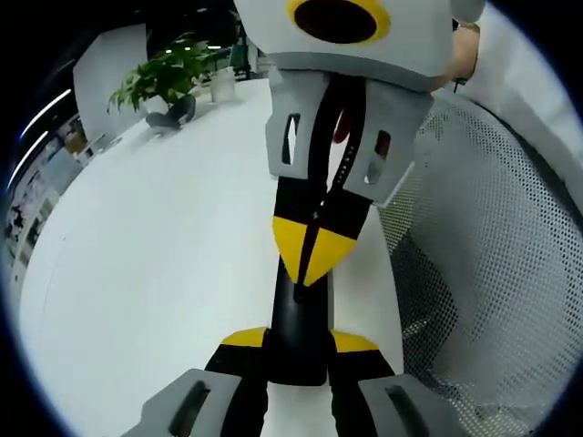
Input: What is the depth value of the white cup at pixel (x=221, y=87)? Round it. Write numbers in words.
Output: eighteen inches
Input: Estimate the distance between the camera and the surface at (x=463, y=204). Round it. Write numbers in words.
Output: six inches
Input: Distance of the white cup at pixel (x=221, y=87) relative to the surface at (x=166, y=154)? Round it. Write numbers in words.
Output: fourteen inches
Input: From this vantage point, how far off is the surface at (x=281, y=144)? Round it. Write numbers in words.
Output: four inches
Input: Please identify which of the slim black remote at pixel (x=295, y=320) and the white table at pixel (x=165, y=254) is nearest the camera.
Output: the slim black remote
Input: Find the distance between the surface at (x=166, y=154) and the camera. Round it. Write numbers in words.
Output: twelve inches
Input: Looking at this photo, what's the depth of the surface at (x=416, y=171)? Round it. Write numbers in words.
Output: nine inches
